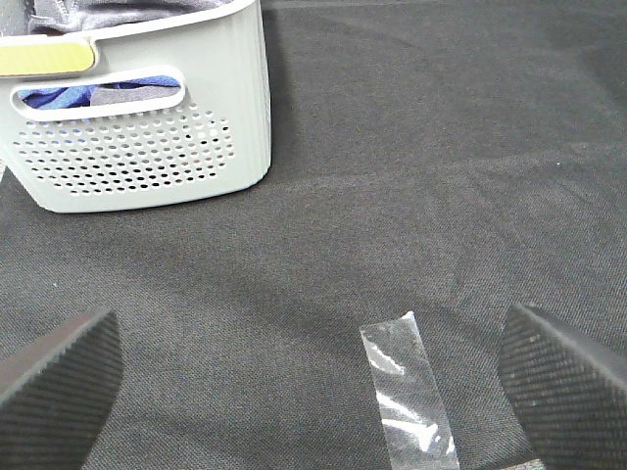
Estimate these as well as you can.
1. Can you confirm the basket at (147, 147) lies to the right of the end effector?
No.
